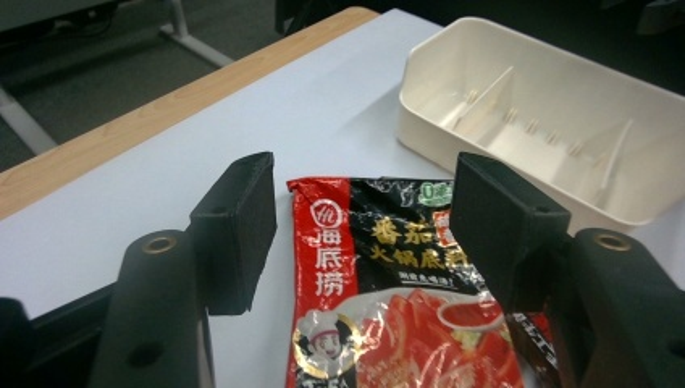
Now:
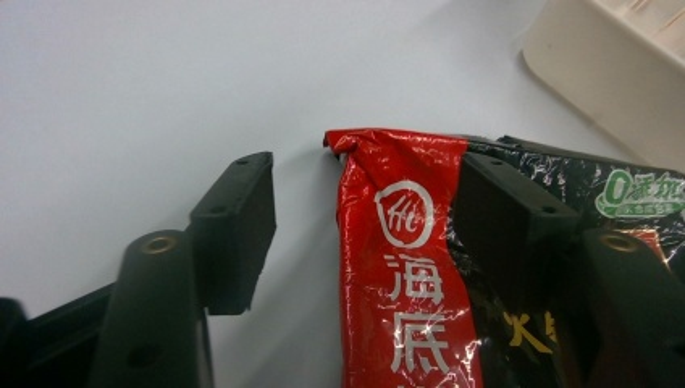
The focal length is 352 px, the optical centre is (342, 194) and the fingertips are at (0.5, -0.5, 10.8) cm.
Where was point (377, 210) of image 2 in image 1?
[311, 212]
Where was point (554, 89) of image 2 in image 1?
[416, 151]
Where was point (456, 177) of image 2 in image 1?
[348, 193]
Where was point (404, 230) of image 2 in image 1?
[326, 221]
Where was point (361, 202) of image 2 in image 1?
[303, 210]
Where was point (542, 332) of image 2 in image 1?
[391, 255]
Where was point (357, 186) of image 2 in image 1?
[301, 203]
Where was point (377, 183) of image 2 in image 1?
[310, 201]
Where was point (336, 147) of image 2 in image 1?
[290, 187]
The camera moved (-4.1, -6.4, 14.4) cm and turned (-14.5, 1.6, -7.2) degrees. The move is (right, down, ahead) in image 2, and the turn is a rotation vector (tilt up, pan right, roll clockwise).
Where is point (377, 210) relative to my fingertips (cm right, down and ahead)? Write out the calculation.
In image 1: (311, 212)
Lens distortion: small
Without the rotation = (311, 212) rotated by (14.5, -1.6, 7.2) degrees = (304, 117)
Disparity in y = 117 - 210 = -93 px
Pixels from centre = 117 - 194 = -77 px
Depth = (focal length × move down - pixels from centre × move ahead) / disparity = (352 × (-6.4) - (-77) × 14.4) / (-93) = (-2252.8 - (-1108.8)) / (-93) = -1144 / (-93) = 12.3 cm
Right of the camera = (x - centre x) × depth / focal length = (377 - 342) × 12.3 / 352 = 1.2 cm
Down from the camera = (y - centre y) × depth / focal length = (210 - 194) × 12.3 / 352 = 0.6 cm
Offset = (right, down, depth) - fingertips = (1.2, 0.6, 12.3) - (0.5, -0.5, 10.8) = (0.7, 1.1, 1.5) cm
Between the fingers? maybe
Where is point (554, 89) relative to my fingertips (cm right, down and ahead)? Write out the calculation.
In image 1: (416, 151)
Lens distortion: small
Without the rotation = (416, 151) rotated by (14.5, -1.6, 7.2) degrees = (421, 66)
Disparity in x = 421 - 554 = -133 px
Pixels from centre = 421 - 342 = 79 px
Depth = (focal length × move right - pixels from centre × move ahead) / disparity = (352 × (-4.1) - 79 × 14.4) / (-133) = (-1443.2 - 1137.6) / (-133) = -2580.8 / (-133) = 19.4 cm
Right of the camera = (x - centre x) × depth / focal length = (554 - 342) × 19.4 / 352 = 11.7 cm
Down from the camera = (y - centre y) × depth / focal length = (89 - 194) × 19.4 / 352 = -5.8 cm
Offset = (right, down, depth) - fingertips = (11.7, -5.8, 19.4) - (0.5, -0.5, 10.8) = (11.2, -5.3, 8.6) cm
Between the fingers? no
